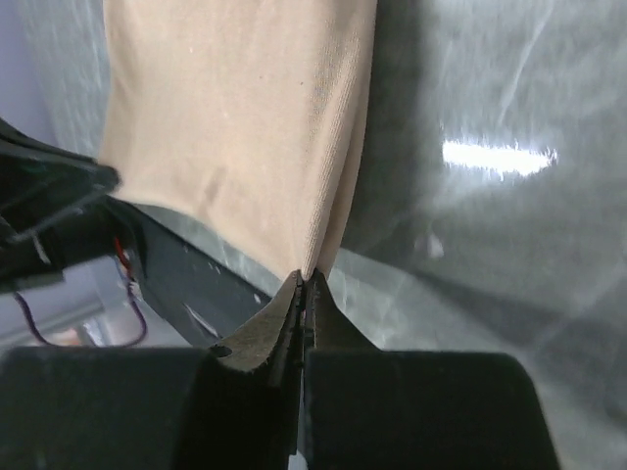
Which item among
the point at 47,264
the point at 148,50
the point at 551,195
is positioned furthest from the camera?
the point at 47,264

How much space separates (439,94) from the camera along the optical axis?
0.123 metres

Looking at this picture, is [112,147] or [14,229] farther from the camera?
[112,147]

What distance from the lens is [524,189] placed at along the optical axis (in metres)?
0.113

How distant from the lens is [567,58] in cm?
9.6

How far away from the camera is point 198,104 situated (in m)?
0.224

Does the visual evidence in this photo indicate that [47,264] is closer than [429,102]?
No

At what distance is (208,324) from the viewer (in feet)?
1.106

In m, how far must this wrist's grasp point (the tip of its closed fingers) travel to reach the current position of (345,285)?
0.044

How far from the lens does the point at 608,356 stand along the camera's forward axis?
11.1 cm

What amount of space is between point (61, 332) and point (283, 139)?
753 mm

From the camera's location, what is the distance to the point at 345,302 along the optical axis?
193 mm

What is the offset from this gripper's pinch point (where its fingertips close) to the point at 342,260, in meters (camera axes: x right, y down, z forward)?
(0.015, -0.005, 0.035)

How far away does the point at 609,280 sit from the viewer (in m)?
0.104

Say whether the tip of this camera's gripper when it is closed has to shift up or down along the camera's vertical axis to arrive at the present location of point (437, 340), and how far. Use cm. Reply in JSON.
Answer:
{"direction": "down", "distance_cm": 2.5}

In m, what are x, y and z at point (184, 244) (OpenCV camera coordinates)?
(-0.118, 0.010, 0.331)

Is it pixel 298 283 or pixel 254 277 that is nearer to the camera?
pixel 298 283

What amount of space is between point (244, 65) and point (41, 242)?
13.76 inches

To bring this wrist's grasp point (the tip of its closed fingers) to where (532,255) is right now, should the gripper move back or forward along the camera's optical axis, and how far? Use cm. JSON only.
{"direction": "back", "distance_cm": 3.2}

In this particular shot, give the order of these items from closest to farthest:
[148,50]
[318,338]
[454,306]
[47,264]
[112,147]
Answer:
[318,338] → [454,306] → [148,50] → [112,147] → [47,264]

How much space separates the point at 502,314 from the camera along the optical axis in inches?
5.19

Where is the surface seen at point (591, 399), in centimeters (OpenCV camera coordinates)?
(8.4, 5.1, 11.8)

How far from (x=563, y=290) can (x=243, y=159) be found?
15.7 centimetres

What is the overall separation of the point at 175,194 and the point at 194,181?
0.091ft

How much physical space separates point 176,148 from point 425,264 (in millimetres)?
186

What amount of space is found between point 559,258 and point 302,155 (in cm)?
10.2

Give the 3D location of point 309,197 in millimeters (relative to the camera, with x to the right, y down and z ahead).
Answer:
(-5, -14, 154)
